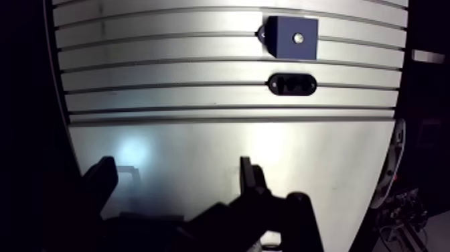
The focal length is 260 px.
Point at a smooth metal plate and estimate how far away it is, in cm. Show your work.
Position in the image: (238, 95)
Edge pixels: (231, 86), (231, 105)
Size in the image = 105 − 86 = 19 px
Real size ≈ 3.9 cm
Distance = focal length × real size ÷ size in the image = 260 × 3.9 ÷ 19 = 53.4 cm
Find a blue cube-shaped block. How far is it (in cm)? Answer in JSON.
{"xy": [291, 35], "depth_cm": 40.1}
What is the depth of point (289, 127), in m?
0.538
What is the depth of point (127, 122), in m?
0.533
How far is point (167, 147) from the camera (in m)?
0.552
